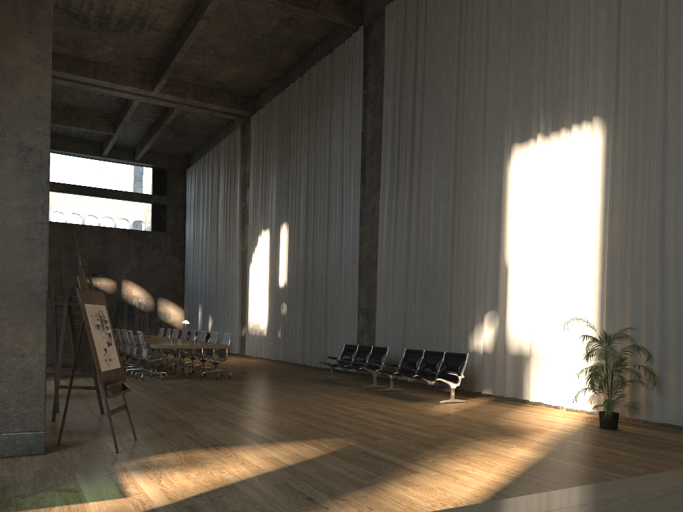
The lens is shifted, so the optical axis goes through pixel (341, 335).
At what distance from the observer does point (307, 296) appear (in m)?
17.0

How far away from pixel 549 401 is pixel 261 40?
43.7 feet

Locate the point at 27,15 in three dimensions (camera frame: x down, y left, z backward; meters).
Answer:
(-2.84, 2.79, -5.20)

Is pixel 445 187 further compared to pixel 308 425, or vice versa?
pixel 445 187

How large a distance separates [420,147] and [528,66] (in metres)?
2.96

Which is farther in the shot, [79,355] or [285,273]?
[285,273]

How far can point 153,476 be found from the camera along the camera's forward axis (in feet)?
15.5

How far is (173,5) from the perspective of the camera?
49.3ft

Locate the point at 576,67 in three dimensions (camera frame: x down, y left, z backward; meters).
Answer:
(-4.10, -3.60, -8.98)

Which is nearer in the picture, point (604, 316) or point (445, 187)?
point (604, 316)

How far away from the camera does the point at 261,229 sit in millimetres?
20180

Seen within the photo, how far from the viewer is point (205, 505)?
4002mm

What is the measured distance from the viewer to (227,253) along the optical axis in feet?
75.6

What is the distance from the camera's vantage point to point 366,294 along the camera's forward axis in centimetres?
1448

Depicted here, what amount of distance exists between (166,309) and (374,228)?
1771 centimetres

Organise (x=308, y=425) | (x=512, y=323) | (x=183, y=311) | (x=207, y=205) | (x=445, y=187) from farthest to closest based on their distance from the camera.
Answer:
(x=183, y=311) > (x=207, y=205) > (x=445, y=187) > (x=512, y=323) > (x=308, y=425)

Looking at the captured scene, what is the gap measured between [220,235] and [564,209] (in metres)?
17.2

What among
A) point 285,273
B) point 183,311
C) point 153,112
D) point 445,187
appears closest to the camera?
point 445,187

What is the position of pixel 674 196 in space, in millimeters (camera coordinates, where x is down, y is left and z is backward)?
(-1807, -4333, -7623)

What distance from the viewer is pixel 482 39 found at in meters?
10.8

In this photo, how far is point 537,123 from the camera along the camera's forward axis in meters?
9.56

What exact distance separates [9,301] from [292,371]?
34.4 feet

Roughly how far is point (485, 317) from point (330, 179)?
7.21 metres
